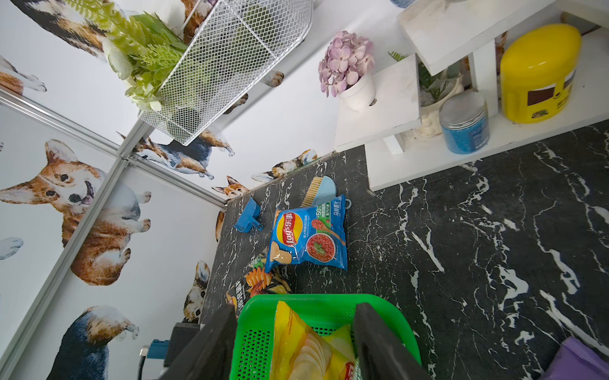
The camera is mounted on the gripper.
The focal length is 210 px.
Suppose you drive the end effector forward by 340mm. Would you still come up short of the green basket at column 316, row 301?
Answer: no
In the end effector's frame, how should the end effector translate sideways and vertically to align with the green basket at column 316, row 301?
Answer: right by 35mm, down by 253mm
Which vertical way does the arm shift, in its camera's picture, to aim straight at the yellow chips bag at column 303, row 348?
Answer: down
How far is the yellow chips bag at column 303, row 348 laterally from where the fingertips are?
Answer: right by 10mm
